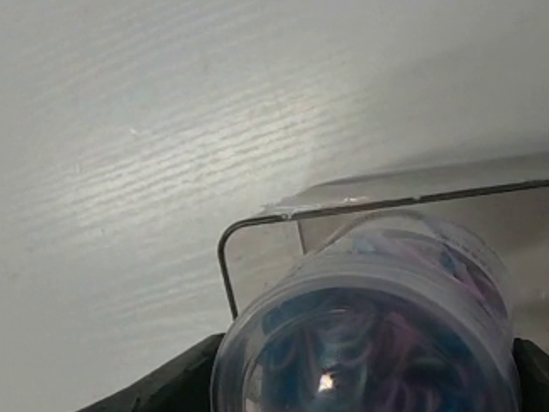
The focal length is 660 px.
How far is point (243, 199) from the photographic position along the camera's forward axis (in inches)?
9.44

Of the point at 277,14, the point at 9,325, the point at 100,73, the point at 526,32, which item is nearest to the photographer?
the point at 526,32

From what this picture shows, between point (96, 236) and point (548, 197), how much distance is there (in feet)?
0.540

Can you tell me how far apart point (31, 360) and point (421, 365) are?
0.690 feet

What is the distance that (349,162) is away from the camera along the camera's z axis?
224 mm

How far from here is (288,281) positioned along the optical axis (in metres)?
0.128

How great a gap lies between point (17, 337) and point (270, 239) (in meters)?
0.119

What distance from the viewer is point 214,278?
25.0 cm

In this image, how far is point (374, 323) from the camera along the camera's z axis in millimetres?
121

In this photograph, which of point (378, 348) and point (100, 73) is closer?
point (378, 348)

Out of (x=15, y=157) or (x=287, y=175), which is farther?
(x=15, y=157)

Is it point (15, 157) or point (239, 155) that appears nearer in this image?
point (239, 155)

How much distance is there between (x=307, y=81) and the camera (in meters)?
0.224

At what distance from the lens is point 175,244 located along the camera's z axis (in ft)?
0.827

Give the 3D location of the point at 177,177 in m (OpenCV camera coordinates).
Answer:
(-0.033, -0.010, 0.246)

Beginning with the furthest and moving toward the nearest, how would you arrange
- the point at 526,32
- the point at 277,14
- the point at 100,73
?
the point at 100,73 → the point at 277,14 → the point at 526,32

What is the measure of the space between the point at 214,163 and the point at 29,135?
0.072 metres

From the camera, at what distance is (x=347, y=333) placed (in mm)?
123

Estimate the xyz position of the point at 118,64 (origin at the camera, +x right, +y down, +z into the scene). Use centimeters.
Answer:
(-5.2, -4.8, 24.5)

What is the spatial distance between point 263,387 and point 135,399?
3.1cm

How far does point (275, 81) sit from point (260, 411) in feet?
0.415

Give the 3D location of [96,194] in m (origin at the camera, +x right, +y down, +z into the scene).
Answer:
(-0.064, -0.004, 0.259)

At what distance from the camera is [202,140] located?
0.240 m
